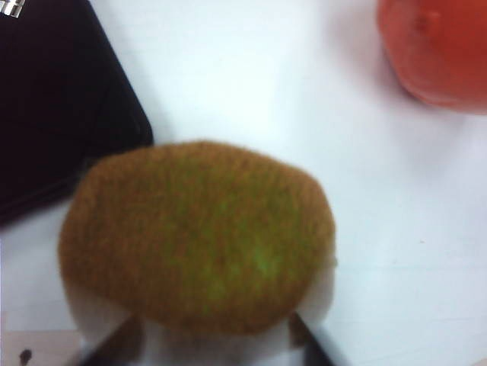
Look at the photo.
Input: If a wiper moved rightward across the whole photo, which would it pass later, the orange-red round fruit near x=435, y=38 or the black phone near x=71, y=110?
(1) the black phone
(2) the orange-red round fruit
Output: (2)
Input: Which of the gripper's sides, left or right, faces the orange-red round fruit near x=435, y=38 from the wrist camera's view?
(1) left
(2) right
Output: (2)
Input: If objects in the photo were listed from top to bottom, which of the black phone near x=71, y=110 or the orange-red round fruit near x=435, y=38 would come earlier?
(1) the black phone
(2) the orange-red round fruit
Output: (2)
